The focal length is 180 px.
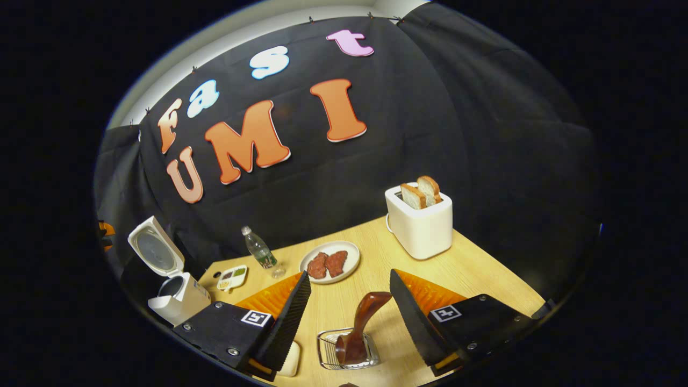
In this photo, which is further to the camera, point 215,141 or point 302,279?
point 215,141

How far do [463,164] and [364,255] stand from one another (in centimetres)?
69.4

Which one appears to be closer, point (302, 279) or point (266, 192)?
point (302, 279)

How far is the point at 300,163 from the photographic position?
2.178 ft

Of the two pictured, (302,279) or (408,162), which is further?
(408,162)

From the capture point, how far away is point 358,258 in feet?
1.569

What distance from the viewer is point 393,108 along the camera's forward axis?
0.617 m

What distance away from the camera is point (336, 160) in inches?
26.54

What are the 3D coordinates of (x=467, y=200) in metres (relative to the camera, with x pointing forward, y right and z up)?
(0.762, 0.656, -0.025)

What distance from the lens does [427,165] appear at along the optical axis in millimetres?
709

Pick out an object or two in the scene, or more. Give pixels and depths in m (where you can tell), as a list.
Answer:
- wire chopstick holder (328,350)
- plate (348,270): 0.439 m
- dark wooden spoon (361,325)
- cooker (174,293)
- wooden table (478,285)
- water bottle (259,251)

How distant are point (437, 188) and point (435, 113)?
1.724ft

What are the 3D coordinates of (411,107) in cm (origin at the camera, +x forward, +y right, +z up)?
(61.6, 28.6, 44.1)

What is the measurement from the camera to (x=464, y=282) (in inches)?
10.58

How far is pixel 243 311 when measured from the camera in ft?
0.208

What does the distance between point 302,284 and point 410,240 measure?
1.107ft

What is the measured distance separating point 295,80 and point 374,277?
0.850 metres

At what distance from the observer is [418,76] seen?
559 mm
